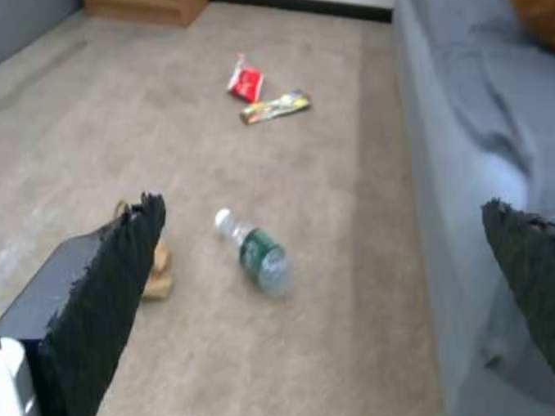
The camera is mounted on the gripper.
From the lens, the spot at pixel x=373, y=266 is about 0.76m away.
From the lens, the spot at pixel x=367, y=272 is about 0.75m away.
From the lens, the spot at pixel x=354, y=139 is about 1.08m away.
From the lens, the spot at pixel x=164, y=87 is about 1.23m away.
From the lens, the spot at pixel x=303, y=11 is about 1.80m away.
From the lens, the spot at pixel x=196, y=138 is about 1.04m away.
